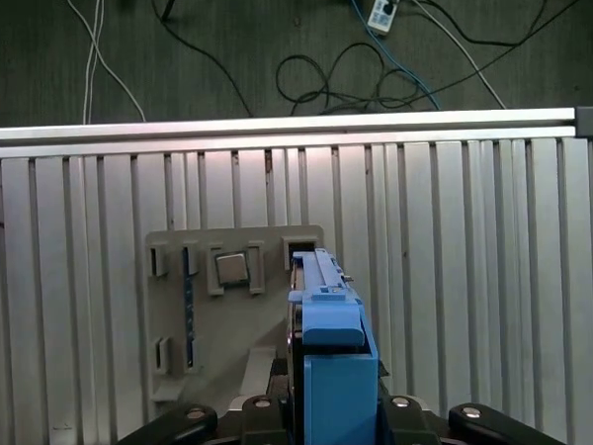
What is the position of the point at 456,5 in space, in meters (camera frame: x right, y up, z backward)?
(0.549, 0.747, -1.337)

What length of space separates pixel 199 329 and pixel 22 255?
0.23 metres

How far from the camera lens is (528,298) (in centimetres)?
47.8

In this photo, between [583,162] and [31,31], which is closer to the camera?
[583,162]

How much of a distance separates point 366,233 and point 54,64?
1329 mm

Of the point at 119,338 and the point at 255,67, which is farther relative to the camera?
the point at 255,67

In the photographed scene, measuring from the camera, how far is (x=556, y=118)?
18.80 inches

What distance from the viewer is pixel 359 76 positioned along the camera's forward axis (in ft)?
4.35

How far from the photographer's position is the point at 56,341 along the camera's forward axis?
46.2 centimetres

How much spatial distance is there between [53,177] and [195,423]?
1.510 feet

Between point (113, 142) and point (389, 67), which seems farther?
point (389, 67)

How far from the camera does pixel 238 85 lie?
1.31 metres

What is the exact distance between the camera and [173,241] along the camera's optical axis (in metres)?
0.46

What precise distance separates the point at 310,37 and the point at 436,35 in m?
0.43

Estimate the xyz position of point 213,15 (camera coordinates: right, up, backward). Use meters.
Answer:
(-0.277, 0.695, -1.312)

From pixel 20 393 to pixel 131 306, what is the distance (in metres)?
0.17

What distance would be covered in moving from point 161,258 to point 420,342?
32.3 centimetres

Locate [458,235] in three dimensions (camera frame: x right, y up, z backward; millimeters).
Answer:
(197, -16, -476)

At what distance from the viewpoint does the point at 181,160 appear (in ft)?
1.53

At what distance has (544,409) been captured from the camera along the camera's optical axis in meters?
0.48

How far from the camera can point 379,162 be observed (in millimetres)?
474
